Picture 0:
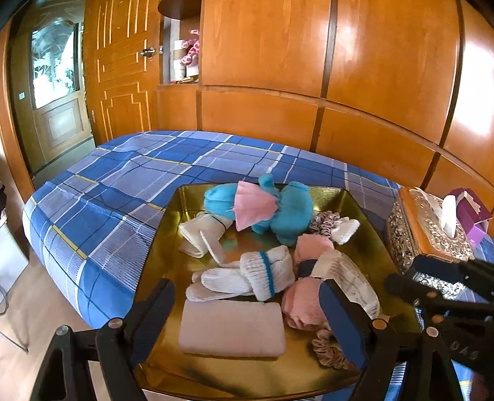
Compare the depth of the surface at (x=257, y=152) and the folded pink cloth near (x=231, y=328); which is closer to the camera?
The folded pink cloth near (x=231, y=328).
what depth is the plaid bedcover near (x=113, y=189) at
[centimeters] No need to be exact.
Approximately 38 cm.
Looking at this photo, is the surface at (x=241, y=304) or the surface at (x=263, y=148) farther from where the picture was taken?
The surface at (x=263, y=148).
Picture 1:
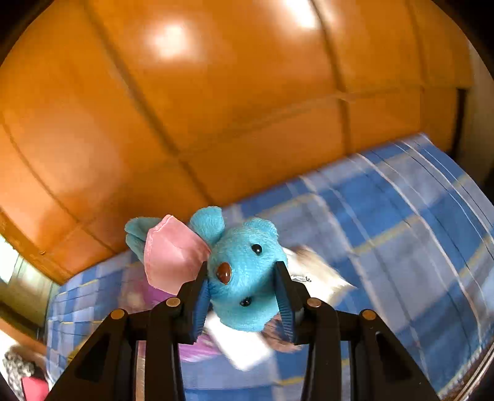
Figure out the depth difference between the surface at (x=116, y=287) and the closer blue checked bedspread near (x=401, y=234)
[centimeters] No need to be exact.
Approximately 17 cm.
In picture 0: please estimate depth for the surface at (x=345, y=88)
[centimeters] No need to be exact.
Approximately 45 cm.
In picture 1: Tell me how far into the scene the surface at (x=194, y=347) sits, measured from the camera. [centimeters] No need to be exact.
Approximately 21 cm.
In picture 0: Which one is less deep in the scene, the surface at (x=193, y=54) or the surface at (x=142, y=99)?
The surface at (x=193, y=54).
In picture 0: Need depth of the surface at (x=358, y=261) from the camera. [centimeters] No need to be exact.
Approximately 26 cm.
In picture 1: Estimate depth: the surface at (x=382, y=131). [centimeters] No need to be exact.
Approximately 39 cm.
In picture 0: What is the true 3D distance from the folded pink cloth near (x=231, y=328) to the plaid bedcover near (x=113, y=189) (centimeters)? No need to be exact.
Approximately 38 cm.
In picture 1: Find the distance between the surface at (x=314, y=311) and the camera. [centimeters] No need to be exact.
Approximately 7 cm.
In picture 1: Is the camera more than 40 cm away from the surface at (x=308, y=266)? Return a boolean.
False
